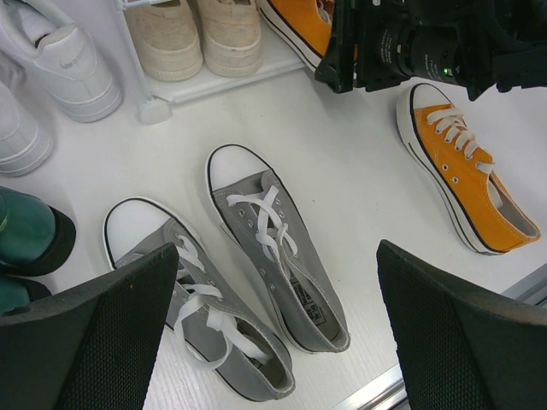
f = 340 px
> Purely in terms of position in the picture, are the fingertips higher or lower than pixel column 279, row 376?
higher
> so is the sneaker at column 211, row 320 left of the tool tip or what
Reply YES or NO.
YES
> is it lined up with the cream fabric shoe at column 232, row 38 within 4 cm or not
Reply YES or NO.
NO
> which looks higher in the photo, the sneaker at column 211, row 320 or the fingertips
the fingertips
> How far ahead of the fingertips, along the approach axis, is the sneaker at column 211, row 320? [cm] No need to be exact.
2 cm
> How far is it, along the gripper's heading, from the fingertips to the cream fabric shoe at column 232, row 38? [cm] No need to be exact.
34 cm
